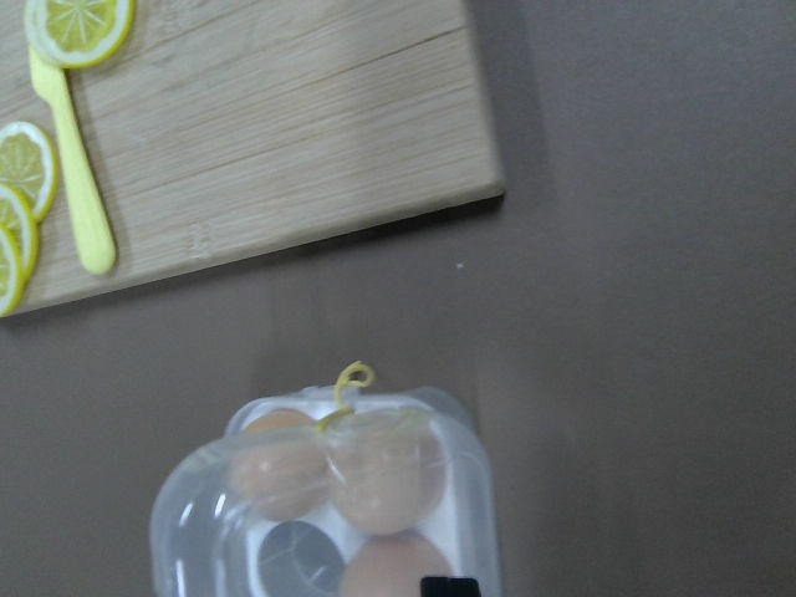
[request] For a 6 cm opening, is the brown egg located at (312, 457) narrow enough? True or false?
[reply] True
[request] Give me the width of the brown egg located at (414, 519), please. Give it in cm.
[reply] Looks like 4.1 cm.
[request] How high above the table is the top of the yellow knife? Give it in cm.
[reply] It reaches 2.6 cm.
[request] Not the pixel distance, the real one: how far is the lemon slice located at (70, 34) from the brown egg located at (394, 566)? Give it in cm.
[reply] Straight line: 29.3 cm.
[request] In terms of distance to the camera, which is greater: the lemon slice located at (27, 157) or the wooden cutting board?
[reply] Looks like the lemon slice.
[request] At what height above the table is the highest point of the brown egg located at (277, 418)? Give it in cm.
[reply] It reaches 4.4 cm.
